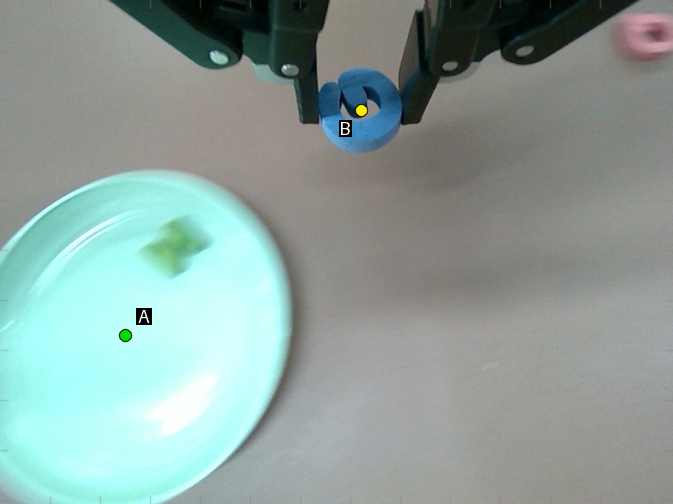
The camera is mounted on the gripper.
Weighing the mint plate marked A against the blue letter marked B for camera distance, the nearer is the blue letter.
